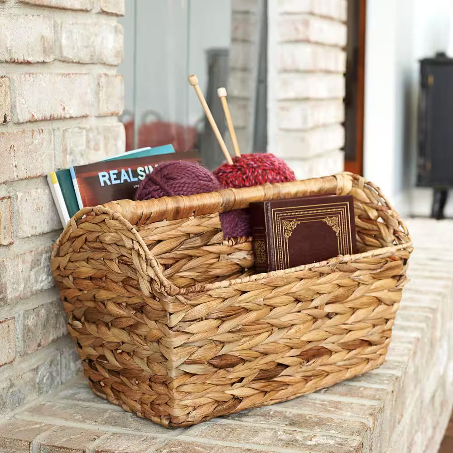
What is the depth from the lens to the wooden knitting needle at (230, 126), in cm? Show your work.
Edges: (220, 87), (238, 156)
Real size across the line of sight ≈ 11.1 cm
Size in the image = sqrt((238 - 220)^2 + (156 - 87)^2) = 71 px
Focal length ≈ 1410 px
Distance from the camera = focal length * real size / size in the image = 1410 * 11.1 / 71 = 220.4 cm
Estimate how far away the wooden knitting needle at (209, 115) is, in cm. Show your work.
Edges: (191, 74), (228, 163)
Real size across the line of sight ≈ 14.5 cm
Size in the image = sqrt((228 - 191)^2 + (163 - 74)^2) = 96 px
Distance from the camera = focal length * real size / size in the image = 1410 * 14.5 / 96 = 213.0 cm
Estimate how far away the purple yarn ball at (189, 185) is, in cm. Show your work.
Edges: (140, 183), (250, 231)
Real size across the line of sight ≈ 17.2 cm
Size in the image = sqrt((250 - 140)^2 + (231 - 183)^2) = 120 px
Distance from the camera = focal length * real size / size in the image = 1410 * 17.2 / 120 = 202.1 cm
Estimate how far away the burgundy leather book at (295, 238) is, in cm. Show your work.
Edges: (251, 238), (355, 226)
Real size across the line of sight ≈ 15.0 cm
Size in the image = sqrt((355 - 251)^2 + (238 - 226)^2) = 105 px
Distance from the camera = focal length * real size / size in the image = 1410 * 15.0 / 105 = 201.4 cm
